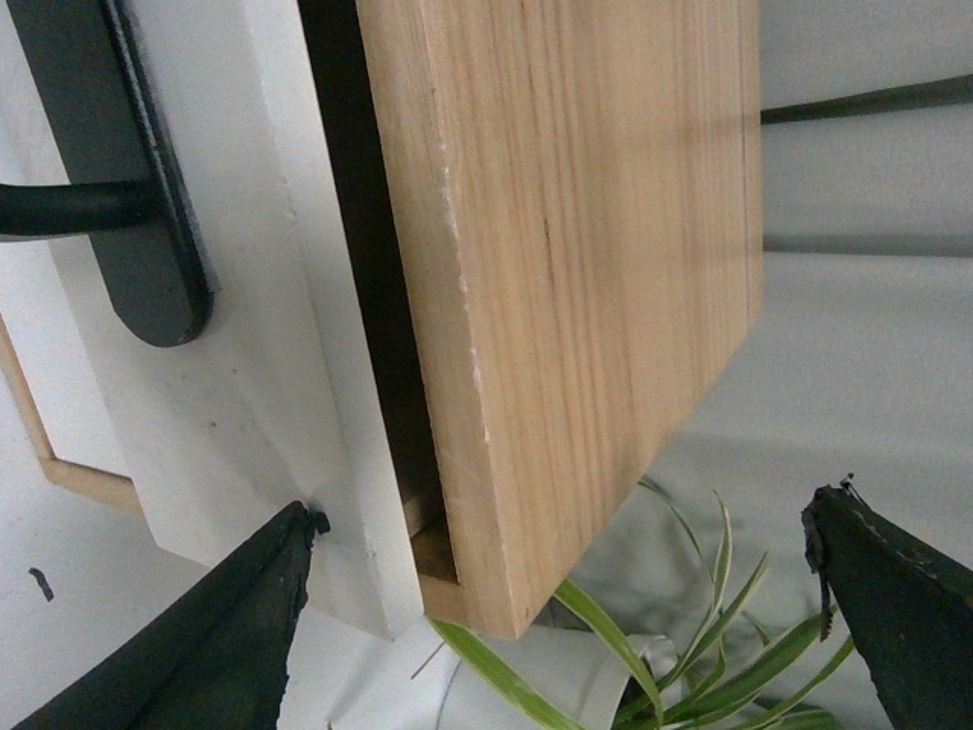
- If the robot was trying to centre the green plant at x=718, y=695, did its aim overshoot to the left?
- yes
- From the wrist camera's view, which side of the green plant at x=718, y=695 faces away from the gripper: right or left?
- right
